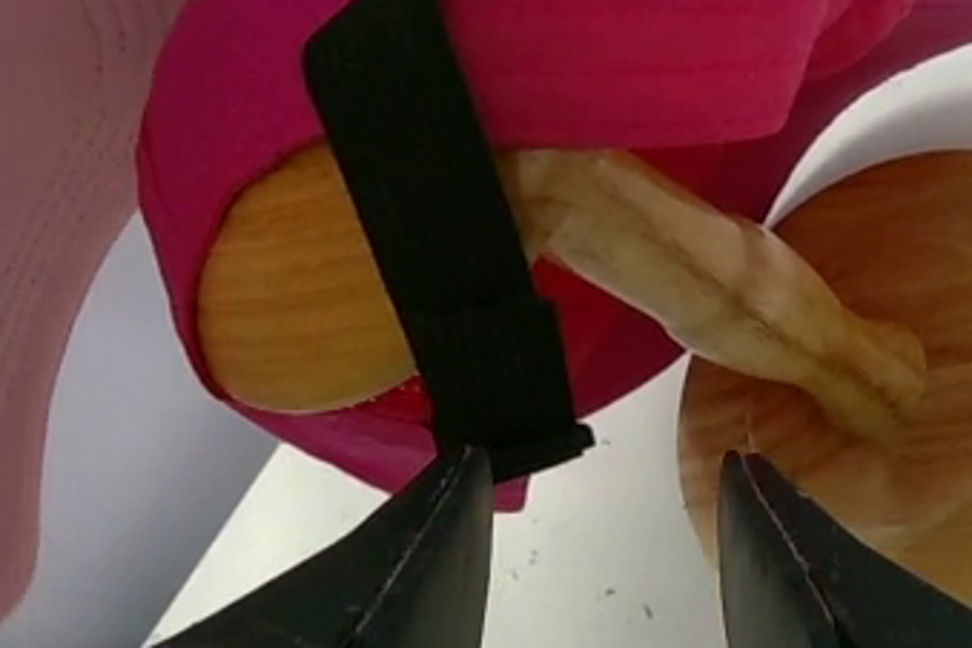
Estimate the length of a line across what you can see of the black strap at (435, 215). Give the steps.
Real size ≈ 1.8 cm
Opposite edges: (368, 239), (503, 192)
Size in the image = √((503 − 368)² + (239 − 192)²) = 143 px
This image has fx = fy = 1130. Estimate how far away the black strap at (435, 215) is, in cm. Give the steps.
Depth = focal length × real size / size in the image = 1130 × 1.8 / 143 = 14.2 cm
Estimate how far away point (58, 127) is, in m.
0.200
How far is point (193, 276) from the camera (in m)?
0.181
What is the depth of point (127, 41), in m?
0.201
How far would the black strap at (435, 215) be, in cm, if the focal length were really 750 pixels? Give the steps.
Depth = focal length × real size / size in the image = 750 × 1.8 / 143 = 9.4 cm
